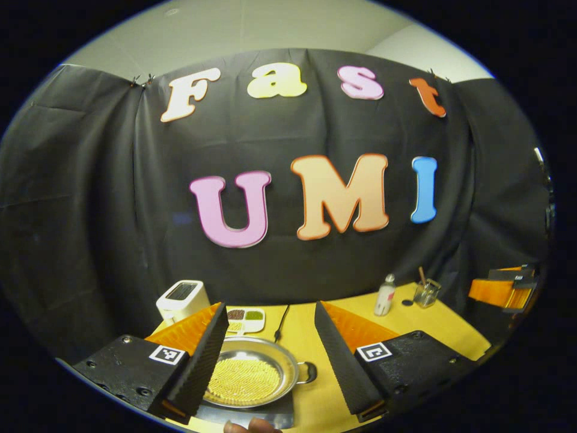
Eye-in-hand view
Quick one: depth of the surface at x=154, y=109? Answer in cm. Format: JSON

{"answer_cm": 55.5}

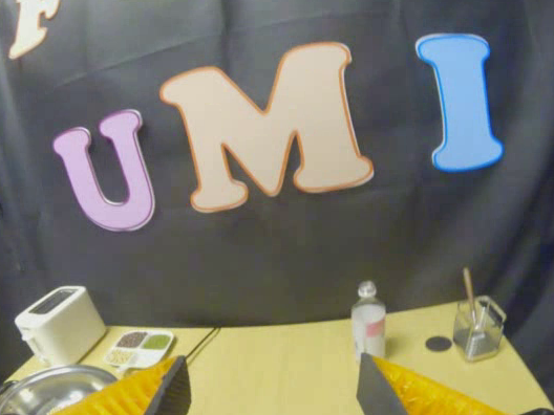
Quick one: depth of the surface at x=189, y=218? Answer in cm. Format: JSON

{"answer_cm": 69.1}

